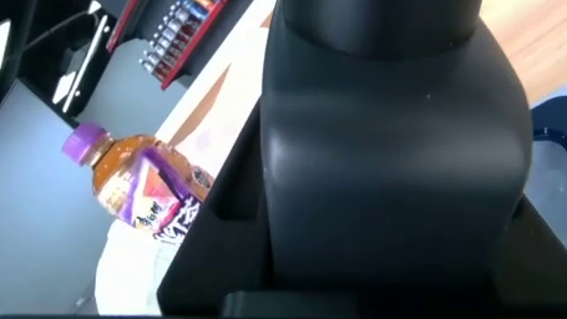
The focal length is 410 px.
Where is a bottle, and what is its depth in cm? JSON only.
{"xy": [152, 187], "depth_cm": 29.6}
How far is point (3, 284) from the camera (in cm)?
71.2
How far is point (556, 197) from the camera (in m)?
0.128
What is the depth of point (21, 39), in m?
3.072
